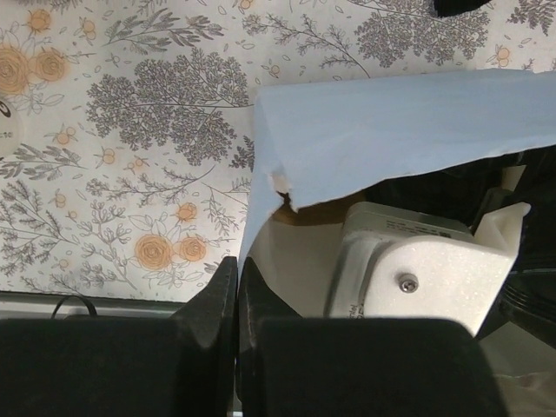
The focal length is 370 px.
Of the pair point (352, 231) and point (415, 34), the one farther out is point (415, 34).
Straight-line distance, point (69, 164) to point (406, 36): 0.34 meters.
Point (526, 241) appears at a camera distance of 0.16 meters.
The distance from the camera to point (69, 164) is 0.35 meters.
In this image, the depth of point (406, 36) is roughly 0.35 meters.
